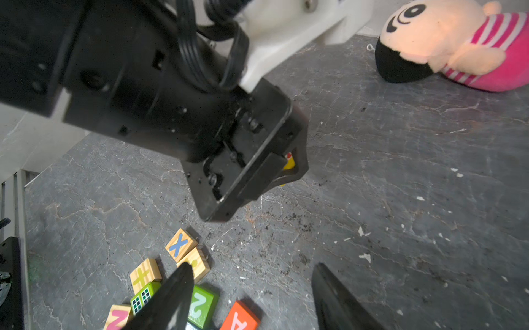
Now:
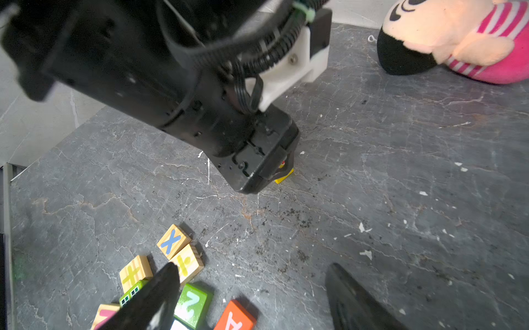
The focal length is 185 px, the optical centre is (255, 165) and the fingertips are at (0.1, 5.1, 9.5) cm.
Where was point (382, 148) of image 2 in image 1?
[381, 154]
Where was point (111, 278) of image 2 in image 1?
[122, 280]
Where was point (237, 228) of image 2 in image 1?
[241, 232]
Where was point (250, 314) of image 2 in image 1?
[254, 314]
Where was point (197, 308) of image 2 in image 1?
[204, 308]
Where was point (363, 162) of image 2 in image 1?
[362, 168]
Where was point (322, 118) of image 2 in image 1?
[322, 126]
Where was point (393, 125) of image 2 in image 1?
[391, 132]
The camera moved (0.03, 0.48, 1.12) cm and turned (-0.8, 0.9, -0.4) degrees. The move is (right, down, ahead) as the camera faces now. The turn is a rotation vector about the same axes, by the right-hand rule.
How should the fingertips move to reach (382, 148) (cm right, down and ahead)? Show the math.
In image 1: (381, 154)
Lens distortion: small
Corrected for the turn = (381, 154) rotated by (0.8, -0.9, 0.4) degrees = (377, 152)
Disparity in x = 377 - 382 = -5 px, too small to triangulate
Depth ≈ 23.6 cm
Right of the camera ≈ 16.4 cm
Down from the camera ≈ -2.0 cm
Offset = (right, down, depth) - fingertips = (16.4, -2.0, 23.6) - (0.1, 5.1, 9.5) = (16.3, -7.1, 14.1) cm
Would the fingertips close on that exact spot? no
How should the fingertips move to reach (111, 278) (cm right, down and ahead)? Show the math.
In image 1: (122, 280)
Lens distortion: small
Corrected for the turn = (122, 280) rotated by (0.8, -0.9, 0.4) degrees = (118, 277)
Disparity in x = 118 - 111 = 7 px, too small to triangulate
Depth ≈ 24.1 cm
Right of the camera ≈ -18.6 cm
Down from the camera ≈ 13.9 cm
Offset = (right, down, depth) - fingertips = (-18.6, 13.9, 24.1) - (0.1, 5.1, 9.5) = (-18.7, 8.8, 14.6) cm
Would the fingertips close on that exact spot? no
